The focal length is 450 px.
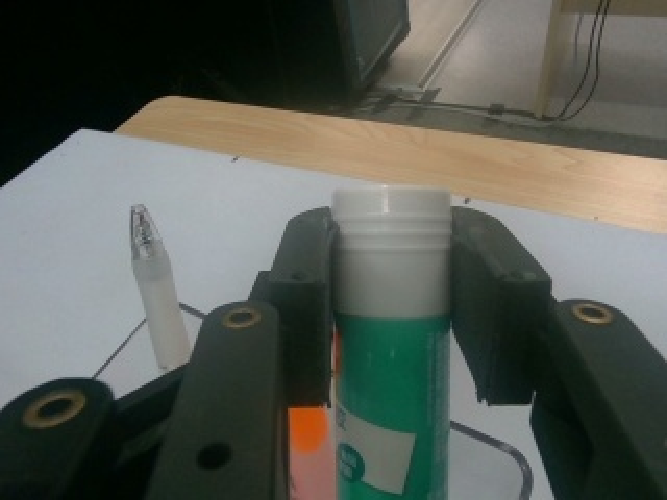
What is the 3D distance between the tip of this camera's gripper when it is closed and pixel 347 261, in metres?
0.020

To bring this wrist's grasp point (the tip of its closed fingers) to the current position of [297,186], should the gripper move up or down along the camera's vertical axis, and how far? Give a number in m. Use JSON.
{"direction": "up", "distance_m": 0.056}

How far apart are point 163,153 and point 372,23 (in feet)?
4.653

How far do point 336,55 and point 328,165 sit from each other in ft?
3.762

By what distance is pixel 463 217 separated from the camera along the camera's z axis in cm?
10.0

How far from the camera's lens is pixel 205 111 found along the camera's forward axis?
1.644ft

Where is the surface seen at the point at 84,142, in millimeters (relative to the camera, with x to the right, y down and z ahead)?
(-242, -105, 454)

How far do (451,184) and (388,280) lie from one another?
0.282 meters

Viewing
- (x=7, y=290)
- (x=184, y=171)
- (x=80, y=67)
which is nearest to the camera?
(x=7, y=290)

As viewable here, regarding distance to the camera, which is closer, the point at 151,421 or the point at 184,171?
the point at 151,421

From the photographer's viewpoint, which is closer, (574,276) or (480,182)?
(574,276)

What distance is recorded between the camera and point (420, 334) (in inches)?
3.63

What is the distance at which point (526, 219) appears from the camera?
289 mm

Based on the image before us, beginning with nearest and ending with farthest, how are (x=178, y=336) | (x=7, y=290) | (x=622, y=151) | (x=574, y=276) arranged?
(x=178, y=336), (x=574, y=276), (x=7, y=290), (x=622, y=151)

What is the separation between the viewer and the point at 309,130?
1.449 feet

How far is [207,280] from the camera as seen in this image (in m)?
0.305

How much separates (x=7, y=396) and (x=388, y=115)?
1.517 m

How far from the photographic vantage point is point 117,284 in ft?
1.042

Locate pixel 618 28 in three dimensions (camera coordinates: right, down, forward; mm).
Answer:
(1175, -917, 1794)

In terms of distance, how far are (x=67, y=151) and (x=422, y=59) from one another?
171.2 cm

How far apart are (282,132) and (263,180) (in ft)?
0.332

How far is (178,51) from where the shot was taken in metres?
1.324

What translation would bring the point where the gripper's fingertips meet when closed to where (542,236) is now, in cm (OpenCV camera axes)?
(11.7, -1.5, 16.7)

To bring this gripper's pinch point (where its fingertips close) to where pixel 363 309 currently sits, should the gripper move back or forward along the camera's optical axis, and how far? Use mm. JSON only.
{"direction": "back", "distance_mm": 18}

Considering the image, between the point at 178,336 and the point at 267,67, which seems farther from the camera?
the point at 267,67

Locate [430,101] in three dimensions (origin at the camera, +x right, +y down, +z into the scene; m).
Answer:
(0.357, -0.548, 1.645)

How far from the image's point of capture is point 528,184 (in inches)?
13.41
